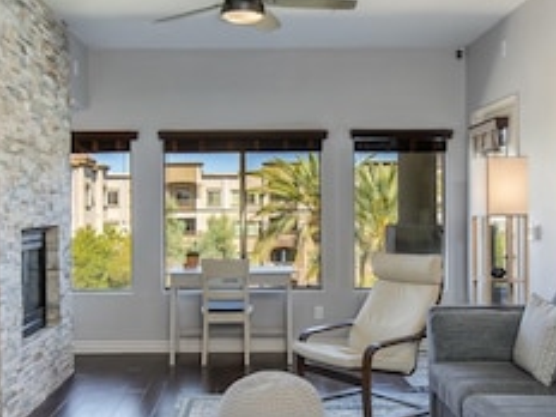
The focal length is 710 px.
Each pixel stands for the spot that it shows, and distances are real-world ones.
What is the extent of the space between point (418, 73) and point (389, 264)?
7.50 feet

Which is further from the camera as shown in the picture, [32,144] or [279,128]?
[279,128]

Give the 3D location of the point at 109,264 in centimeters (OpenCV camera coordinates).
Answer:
(-157, 53, 657)

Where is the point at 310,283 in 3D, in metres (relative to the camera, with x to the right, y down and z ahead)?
(0.30, 0.71, 6.70)

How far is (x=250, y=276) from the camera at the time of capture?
618cm

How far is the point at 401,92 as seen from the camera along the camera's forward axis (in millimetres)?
6654

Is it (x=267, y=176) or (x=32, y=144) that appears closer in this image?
(x=32, y=144)

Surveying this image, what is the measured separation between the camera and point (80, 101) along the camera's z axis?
6.23 metres

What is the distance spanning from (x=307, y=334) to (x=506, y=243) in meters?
1.89

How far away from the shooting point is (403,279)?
5.04 meters

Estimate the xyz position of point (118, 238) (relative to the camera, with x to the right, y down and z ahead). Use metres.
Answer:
(-1.49, 0.28, 6.59)

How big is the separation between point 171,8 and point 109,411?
9.33ft

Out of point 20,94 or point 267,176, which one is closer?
point 20,94

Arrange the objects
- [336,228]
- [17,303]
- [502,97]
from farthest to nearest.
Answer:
[336,228] → [502,97] → [17,303]

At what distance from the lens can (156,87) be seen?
6526mm

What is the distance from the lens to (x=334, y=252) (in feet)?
21.9

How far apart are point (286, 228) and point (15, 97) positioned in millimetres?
3018

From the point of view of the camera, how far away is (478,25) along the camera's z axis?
229 inches

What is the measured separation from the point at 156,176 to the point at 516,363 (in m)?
3.76

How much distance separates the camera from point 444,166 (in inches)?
265

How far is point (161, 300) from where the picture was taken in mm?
6534

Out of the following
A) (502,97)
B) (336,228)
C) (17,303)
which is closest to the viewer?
(17,303)

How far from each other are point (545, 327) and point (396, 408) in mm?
1382
